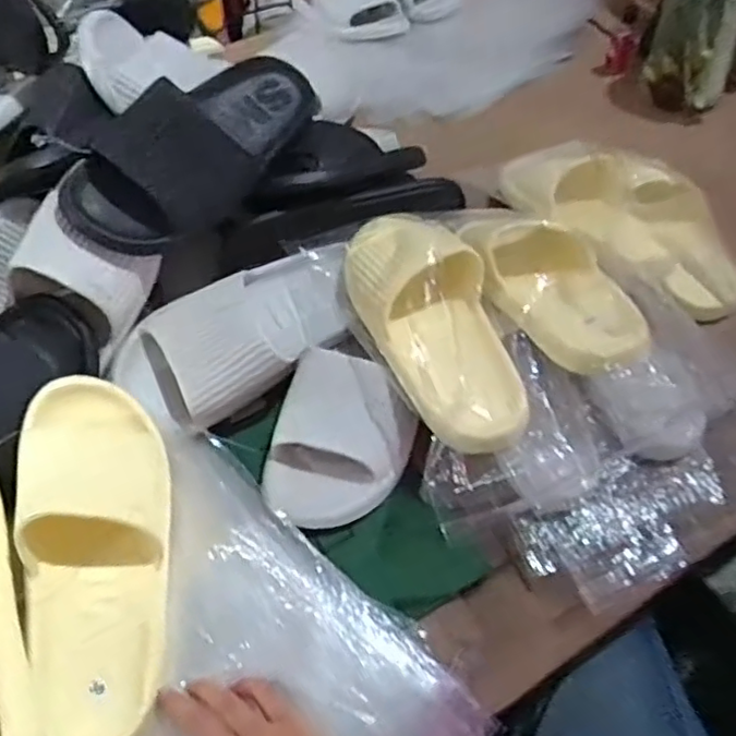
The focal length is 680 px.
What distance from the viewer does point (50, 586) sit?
475mm

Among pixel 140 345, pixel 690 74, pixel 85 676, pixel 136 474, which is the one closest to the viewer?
pixel 85 676

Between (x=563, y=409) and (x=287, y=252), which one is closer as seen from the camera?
(x=563, y=409)

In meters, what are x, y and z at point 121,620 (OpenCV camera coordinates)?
(-0.175, 0.179, 0.480)

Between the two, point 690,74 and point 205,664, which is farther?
point 690,74

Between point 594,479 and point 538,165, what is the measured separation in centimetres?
32.5

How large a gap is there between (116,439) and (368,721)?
0.277 meters

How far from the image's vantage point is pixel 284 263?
62.8 cm

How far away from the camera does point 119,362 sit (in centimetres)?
58.0

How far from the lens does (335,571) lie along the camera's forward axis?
52.2 cm

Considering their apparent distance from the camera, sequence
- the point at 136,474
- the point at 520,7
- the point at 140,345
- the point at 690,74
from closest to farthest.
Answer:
the point at 136,474, the point at 140,345, the point at 690,74, the point at 520,7

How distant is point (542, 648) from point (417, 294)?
11.34 inches

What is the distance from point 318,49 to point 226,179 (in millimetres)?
452

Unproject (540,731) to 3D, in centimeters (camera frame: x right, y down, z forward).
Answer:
(14.3, 30.2, 56.6)

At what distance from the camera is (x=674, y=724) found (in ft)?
1.773

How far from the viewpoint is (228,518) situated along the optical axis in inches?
21.24

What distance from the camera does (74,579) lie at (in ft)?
1.584

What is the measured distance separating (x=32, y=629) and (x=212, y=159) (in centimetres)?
40.4

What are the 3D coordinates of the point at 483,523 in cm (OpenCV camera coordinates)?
(8.1, 10.9, 47.4)

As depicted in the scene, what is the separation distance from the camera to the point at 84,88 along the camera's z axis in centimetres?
61.6

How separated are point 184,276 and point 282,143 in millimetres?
160

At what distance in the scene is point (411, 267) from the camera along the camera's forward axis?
57.1cm

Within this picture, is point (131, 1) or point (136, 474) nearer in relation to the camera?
point (136, 474)
